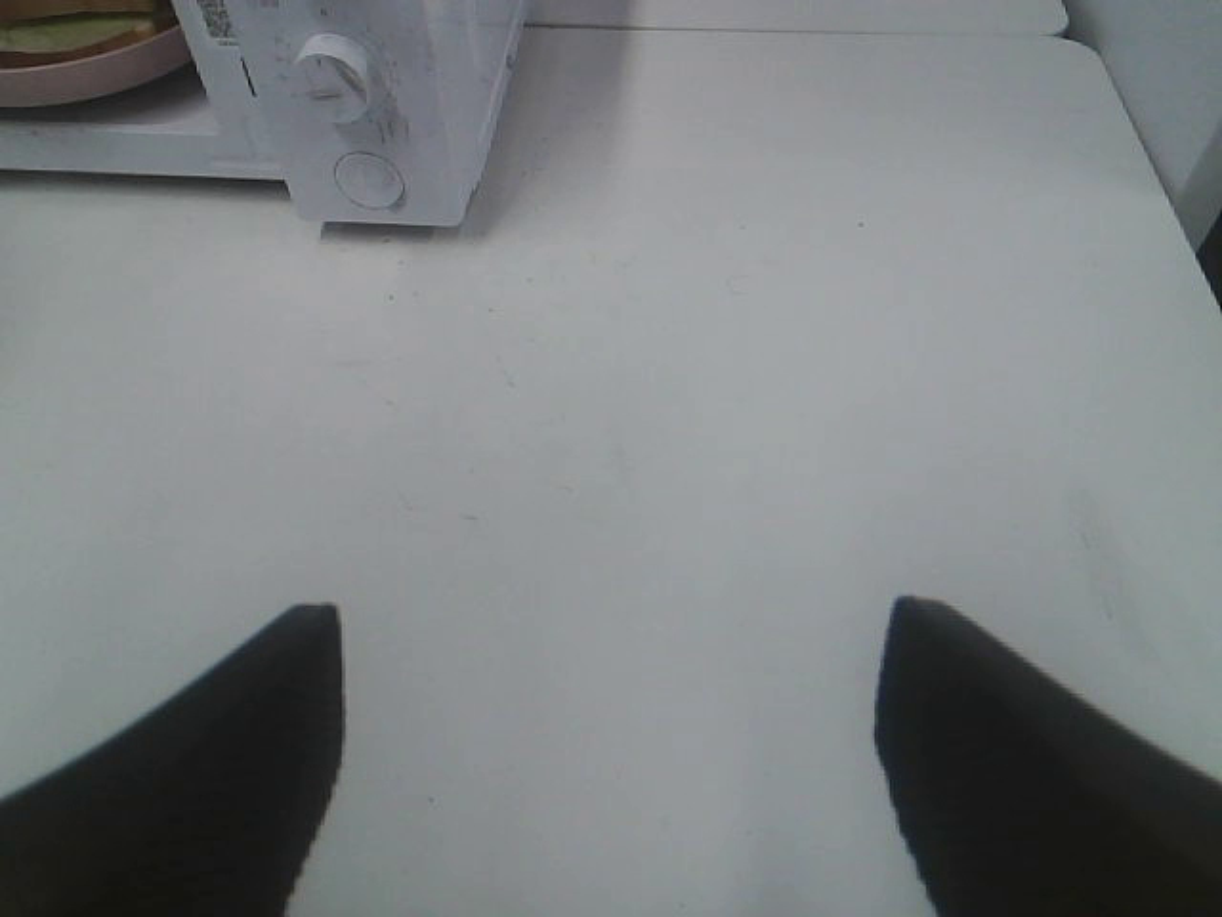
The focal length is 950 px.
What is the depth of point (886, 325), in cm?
50.0
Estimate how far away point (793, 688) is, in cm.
37.1
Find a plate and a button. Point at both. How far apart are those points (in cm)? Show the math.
Plate: at (86, 73), depth ≈ 51.7 cm
Button: at (367, 178), depth ≈ 50.6 cm
Difference in the image plane ≈ 16.3 cm
Depth difference = 51.7 - 50.6 = 1.1 cm
Straight-line distance = sqrt(difference in the image plane^2 + depth difference^2) = sqrt(16.3^2 + 1.1^2) = 16.3 cm
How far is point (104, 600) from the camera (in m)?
0.40
